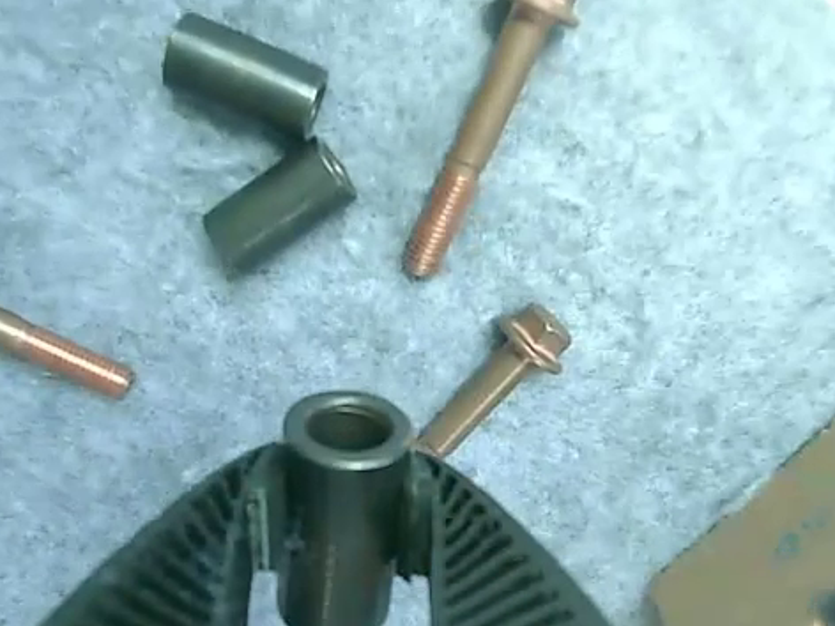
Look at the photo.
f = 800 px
Query: Quick check: width of the short dark metal sleeve at pixel (x=213, y=61) (cm)?
Result: 1.6 centimeters.
Query: What size is the short dark metal sleeve at pixel (x=213, y=61) along its longest edge (cm)?
Result: 3.6 centimeters.
Query: What is the distance between the camera and the short dark metal sleeve at pixel (x=213, y=61) (cm)?
Result: 17.7 centimeters.
